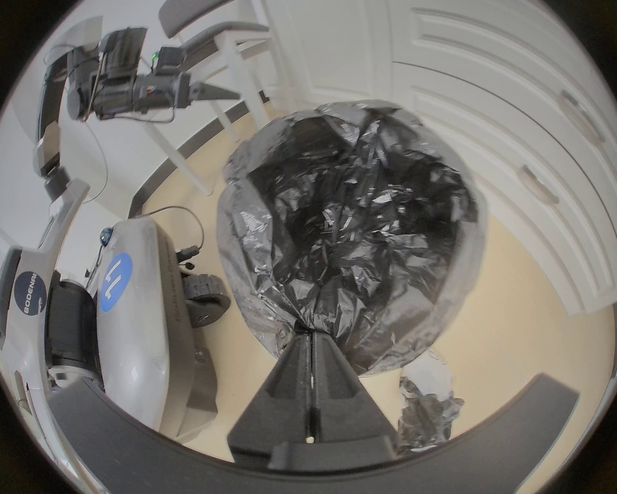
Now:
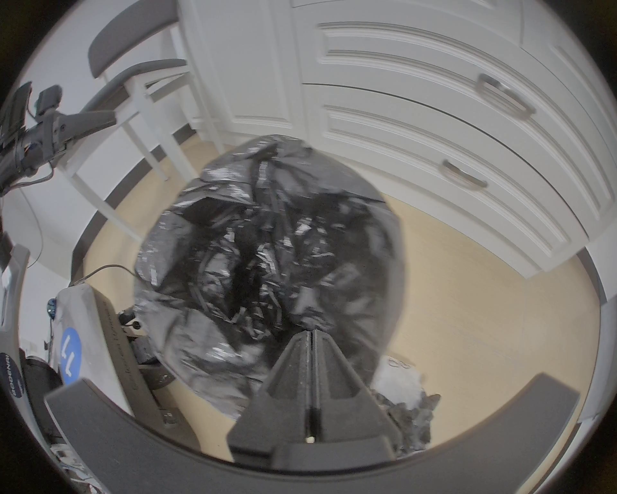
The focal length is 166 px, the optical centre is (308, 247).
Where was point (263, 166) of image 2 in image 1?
[376, 121]
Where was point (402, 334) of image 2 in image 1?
[449, 331]
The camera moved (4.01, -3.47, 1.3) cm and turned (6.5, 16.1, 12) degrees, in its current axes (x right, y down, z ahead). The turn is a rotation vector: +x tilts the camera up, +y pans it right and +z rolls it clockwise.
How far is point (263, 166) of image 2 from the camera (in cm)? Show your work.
In image 1: (376, 121)
Lens distortion: too large to triangulate
Estimated depth ~ 14.2 cm
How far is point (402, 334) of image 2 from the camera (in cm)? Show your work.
In image 1: (449, 331)
Lens distortion: too large to triangulate
Estimated depth ~ 28.1 cm
